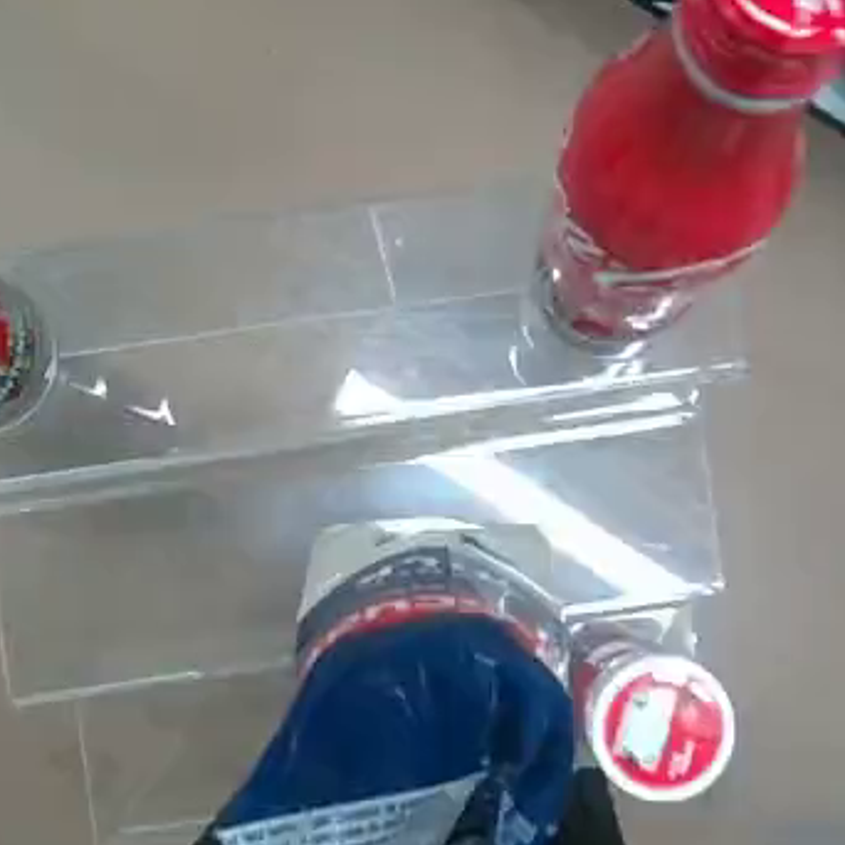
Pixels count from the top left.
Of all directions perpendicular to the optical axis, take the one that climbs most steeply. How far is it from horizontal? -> Approximately 5 degrees
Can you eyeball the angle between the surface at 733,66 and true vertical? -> Approximately 5 degrees
